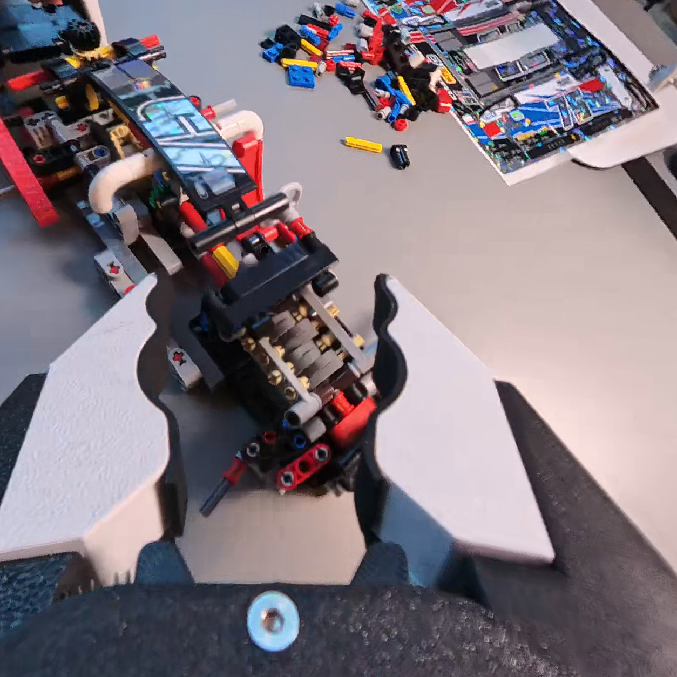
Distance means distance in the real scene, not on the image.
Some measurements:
From the spot at pixel (92, 473) to the spot at pixel (188, 676) it is 3.5 cm.
From the spot at pixel (177, 265) to the spot at pixel (210, 519) it is 10.7 cm.
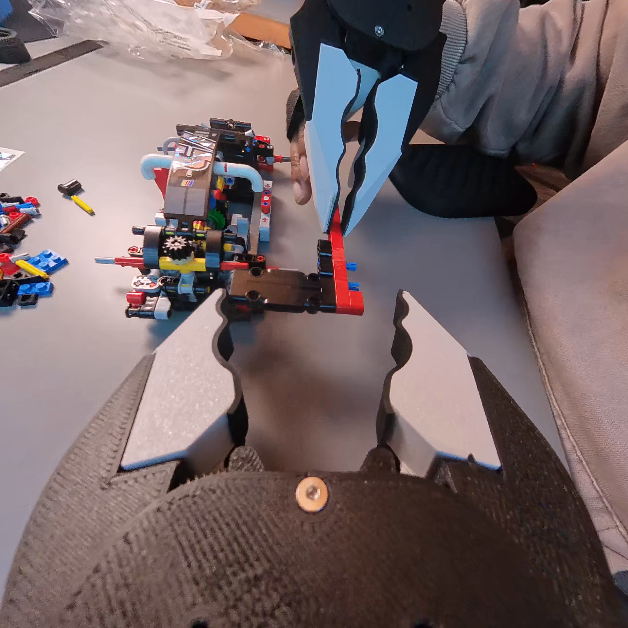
From the spot at pixel (388, 7) to the spot at pixel (34, 13) it is 48.4 cm.
From the spot at pixel (140, 462) to the spot at pixel (624, 210) it is 27.7 cm.
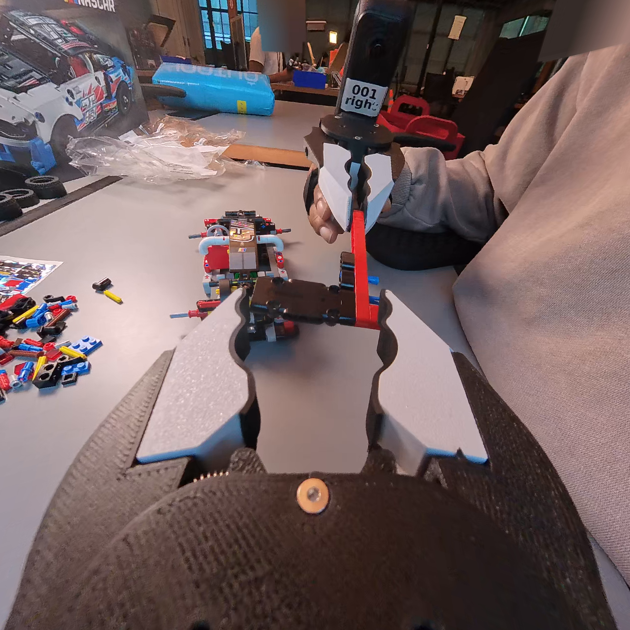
From the spot at pixel (485, 434) to the spot at pixel (90, 117) it is 72.1 cm.
From the spot at pixel (264, 576) to the spot at pixel (204, 36) it is 702.8 cm.
